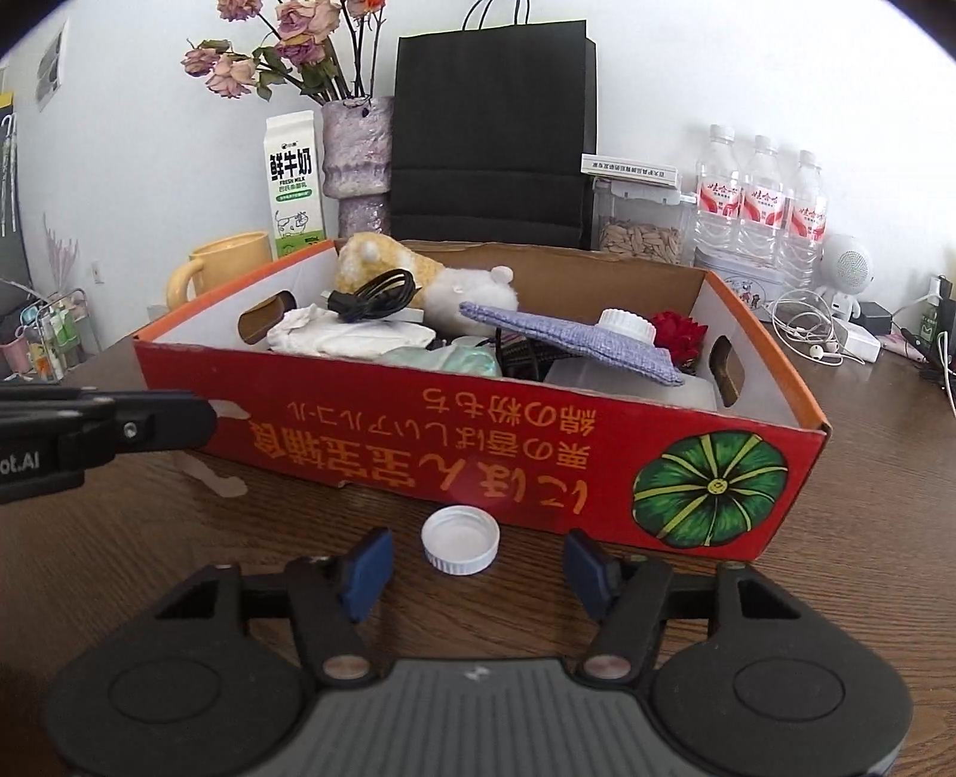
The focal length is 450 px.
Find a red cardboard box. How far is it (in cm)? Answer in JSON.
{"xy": [478, 442], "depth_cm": 15.8}
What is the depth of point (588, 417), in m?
0.140
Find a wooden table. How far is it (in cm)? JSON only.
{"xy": [178, 538], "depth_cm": 16.9}
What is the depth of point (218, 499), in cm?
19.1
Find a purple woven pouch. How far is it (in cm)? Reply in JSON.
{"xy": [568, 343], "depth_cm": 17.0}
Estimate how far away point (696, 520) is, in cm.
15.3
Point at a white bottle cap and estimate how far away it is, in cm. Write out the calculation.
Location: (460, 540)
Edges: (421, 538), (499, 543)
Size in pixels = √((499 - 421)² + (543 - 538)²) = 78 px
Real size ≈ 3.0 cm
Distance from the camera = focal length · real size / size in pixels = 450 · 3.0 / 78 = 17.3 cm
